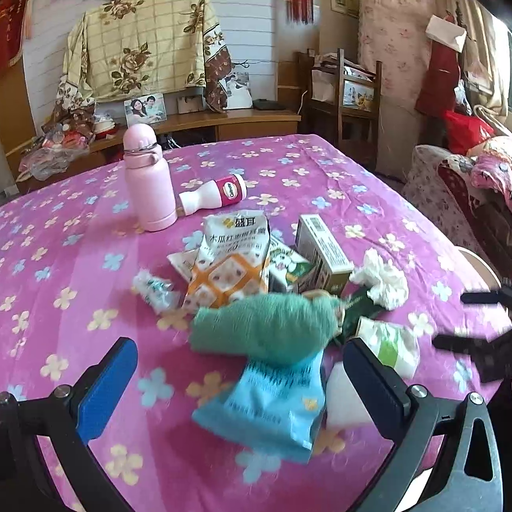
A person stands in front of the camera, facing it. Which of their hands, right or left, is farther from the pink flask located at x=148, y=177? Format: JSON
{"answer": "left"}
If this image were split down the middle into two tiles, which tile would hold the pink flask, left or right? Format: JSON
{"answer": "left"}
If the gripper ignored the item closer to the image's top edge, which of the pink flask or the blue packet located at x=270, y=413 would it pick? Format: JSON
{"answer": "the blue packet"}
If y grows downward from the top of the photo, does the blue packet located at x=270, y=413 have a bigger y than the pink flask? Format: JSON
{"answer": "yes"}
